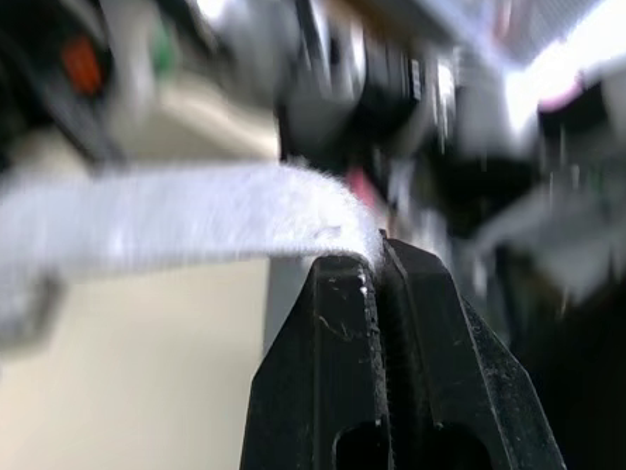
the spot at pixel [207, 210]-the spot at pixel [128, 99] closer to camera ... the spot at pixel [207, 210]
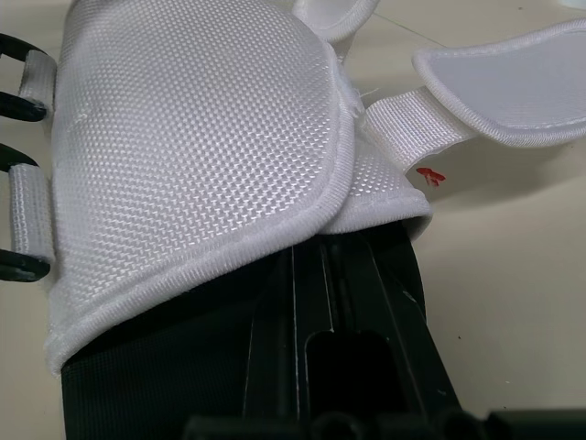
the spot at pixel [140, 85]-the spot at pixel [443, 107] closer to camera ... the spot at pixel [140, 85]
